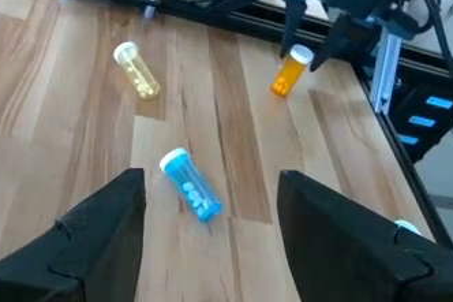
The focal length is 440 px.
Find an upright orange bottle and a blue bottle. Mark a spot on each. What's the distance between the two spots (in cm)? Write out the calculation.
Upright orange bottle: at (288, 71), depth ≈ 51.7 cm
Blue bottle: at (190, 183), depth ≈ 38.2 cm
Difference in the image plane ≈ 16.1 cm
Depth difference = 51.7 − 38.2 = 13.5 cm
Total distance = √(difference in the image plane² + depth difference²) = √(16.1² + 13.5²) = 21.0 cm
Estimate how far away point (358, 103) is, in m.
0.586
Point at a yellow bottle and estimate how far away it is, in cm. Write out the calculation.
Position in the image: (137, 70)
Edges: (121, 44), (151, 98)
Size in pixels = √((151 − 121)² + (98 − 44)²) = 62 px
Actual size ≈ 6.8 cm
Depth = focal length × actual size ÷ size in pixels = 440 × 6.8 ÷ 62 = 48.3 cm
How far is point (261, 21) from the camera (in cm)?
62.1
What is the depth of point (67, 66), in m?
0.461
